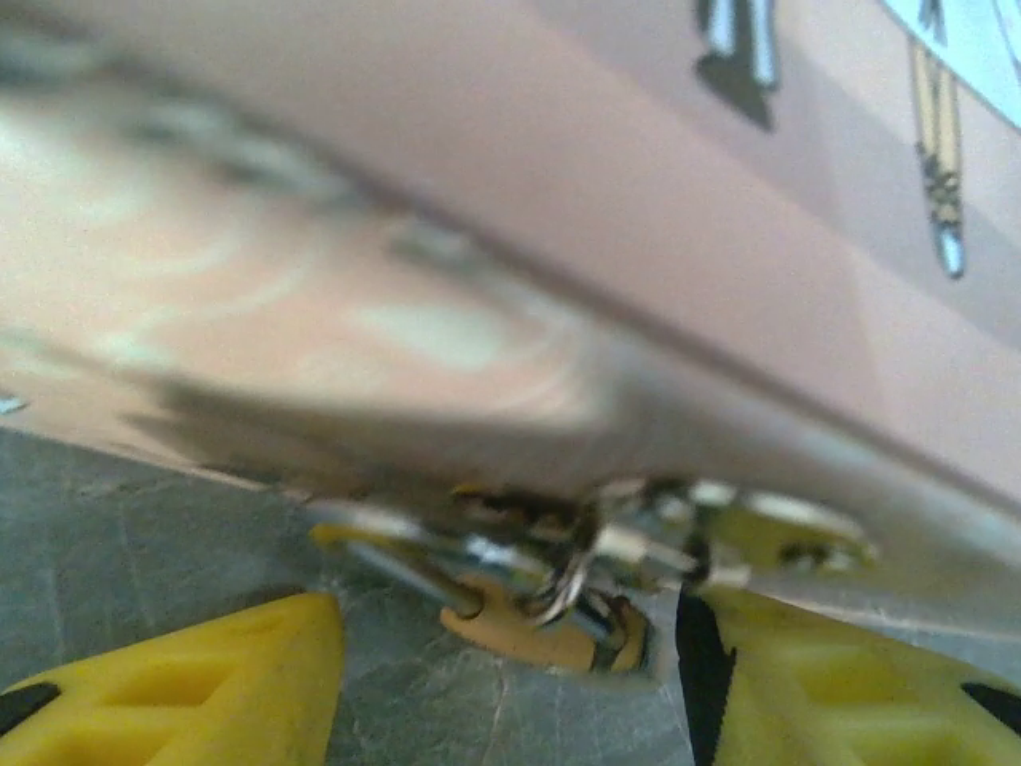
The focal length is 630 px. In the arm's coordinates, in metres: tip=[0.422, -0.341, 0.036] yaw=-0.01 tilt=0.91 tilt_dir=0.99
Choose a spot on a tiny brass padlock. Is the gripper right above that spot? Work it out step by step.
Tiny brass padlock: pixel (543, 635)
Where the gripper would land: (510, 616)
Error right in the image ~ 0.003 m
Error up in the image ~ -0.002 m
Image right, in the arm's axes = (cos(yaw), sin(yaw)) = (cos(-0.01), sin(-0.01)) = (1.000, -0.010)
Image up, in the arm's axes = (-sin(yaw), cos(yaw)) = (0.010, 1.000)
Move = error right * image right + error up * image up = 0.003 * (1.000, -0.010) + (-0.002) * (0.010, 1.000) = (0.003, -0.002) m
Target = tip + move = (0.422, -0.341) + (0.003, -0.002) = (0.425, -0.343) m
Distance to move = sqrt(0.003**2 + (-0.002)**2) = 0.004 m
Lined up (within 0.02 m)? 0.004 < 0.02, so yes
